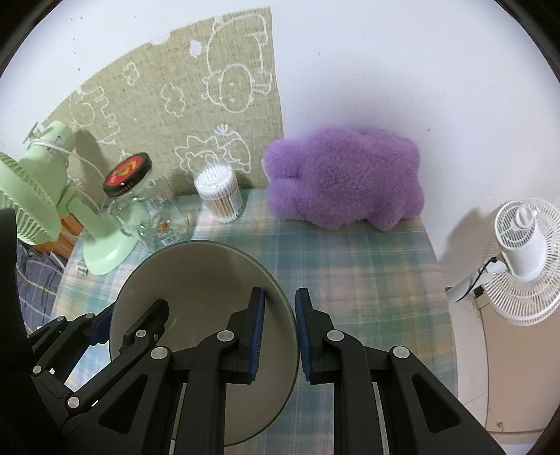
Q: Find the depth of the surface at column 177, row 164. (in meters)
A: 0.321 m
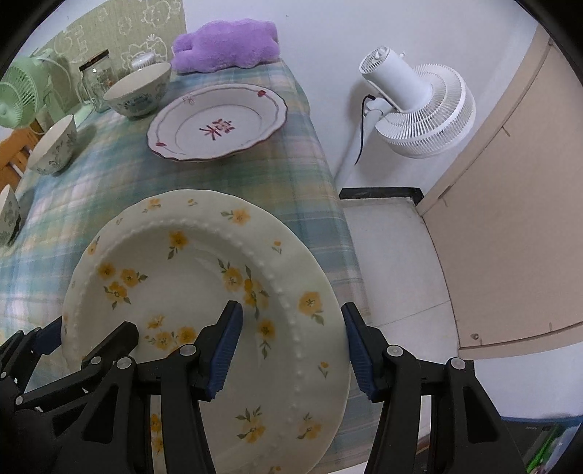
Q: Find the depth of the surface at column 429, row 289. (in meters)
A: 0.946 m
